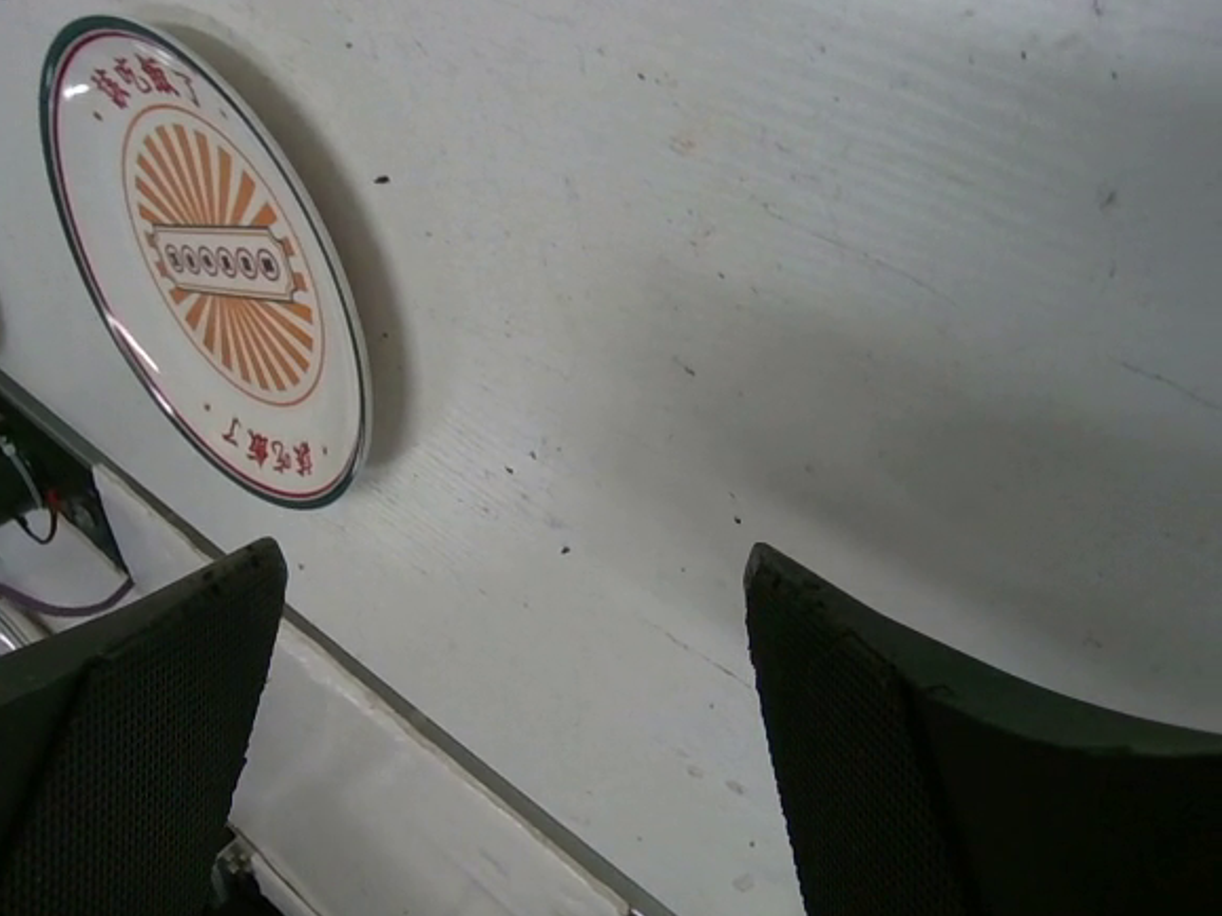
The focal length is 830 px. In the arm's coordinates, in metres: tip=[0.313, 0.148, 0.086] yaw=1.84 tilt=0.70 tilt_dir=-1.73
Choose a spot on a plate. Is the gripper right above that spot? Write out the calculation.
Plate: at (201, 245)
Spot straight below the gripper: (716, 393)
Offset right in the picture ≈ -0.208 m
Offset up in the picture ≈ -0.009 m, after correcting for the viewing angle (in raw pixels, the point is above the landing spot)
Picture right, in the arm's axes = (cos(yaw), sin(yaw)) = (cos(1.84), sin(1.84)) = (-0.266, 0.964)
Picture up, in the arm's axes = (-sin(yaw), cos(yaw)) = (-0.964, -0.266)
Move = offset right * picture right + offset up * picture up = -0.208 * (-0.266, 0.964) + (-0.009) * (-0.964, -0.266) = (0.064, -0.198) m
Target = tip + move = (0.313, 0.148) + (0.064, -0.198) = (0.377, -0.050) m
Distance to move = sqrt(0.064^2 + (-0.198)^2) = 0.208 m
Lined up (within 0.02 m)? 0.208 >= 0.02, so no
